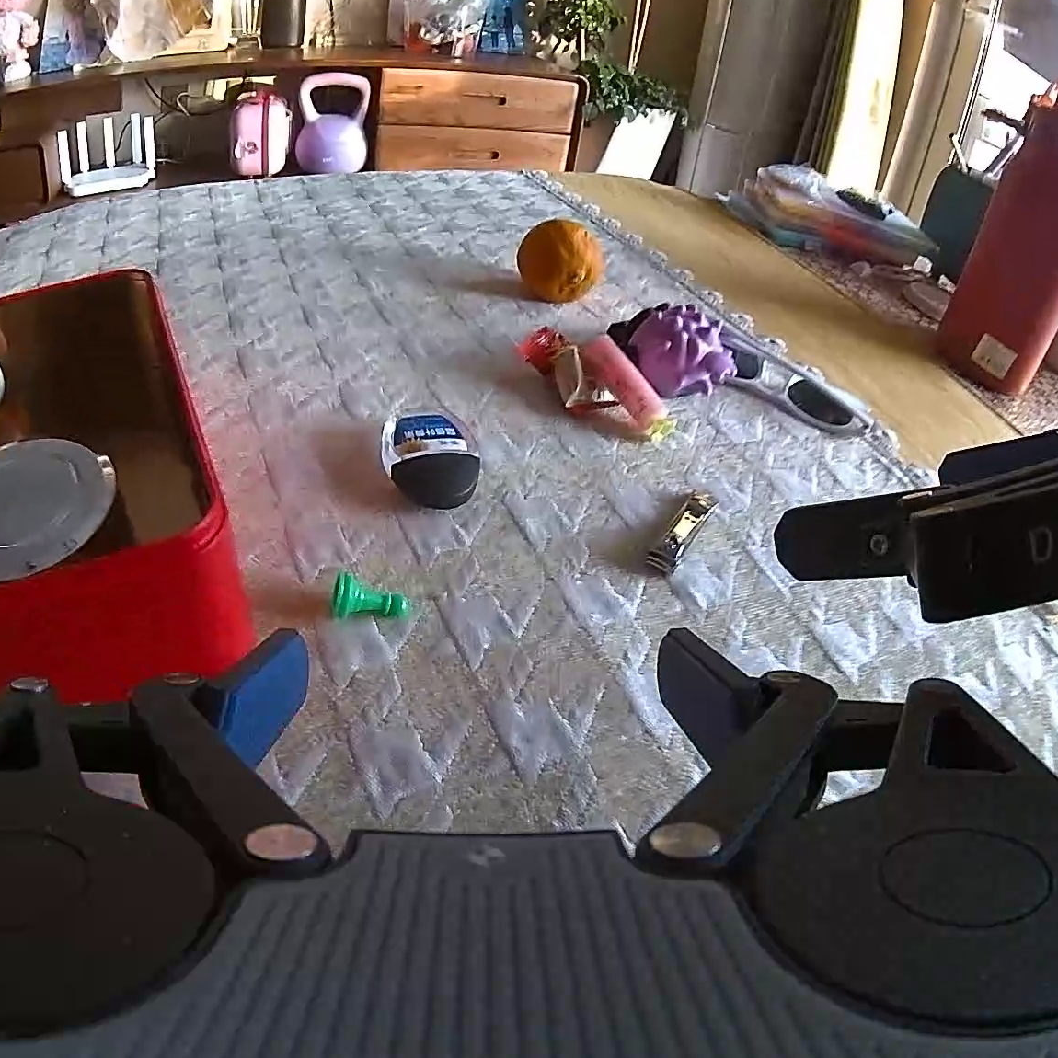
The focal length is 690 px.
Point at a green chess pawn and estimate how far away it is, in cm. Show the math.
Location: (370, 596)
Endpoints: (330, 595), (405, 596)
Size in the image = √((405 - 330)² + (596 - 595)²) = 75 px
Physical size ≈ 2.5 cm
Depth = focal length · physical size / size in the image = 690 · 2.5 / 75 = 23.0 cm
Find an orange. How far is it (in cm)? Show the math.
Location: (558, 260)
Endpoints: (518, 271), (602, 250)
Size in the image = √((602 - 518)² + (271 - 250)²) = 87 px
Physical size ≈ 5.4 cm
Depth = focal length · physical size / size in the image = 690 · 5.4 / 87 = 42.8 cm
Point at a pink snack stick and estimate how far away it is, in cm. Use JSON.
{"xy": [626, 392], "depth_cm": 32.6}
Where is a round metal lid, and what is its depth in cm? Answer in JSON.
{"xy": [28, 507], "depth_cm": 20.2}
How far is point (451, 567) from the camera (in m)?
0.250
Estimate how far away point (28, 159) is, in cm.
126.7
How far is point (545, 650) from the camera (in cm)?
22.5
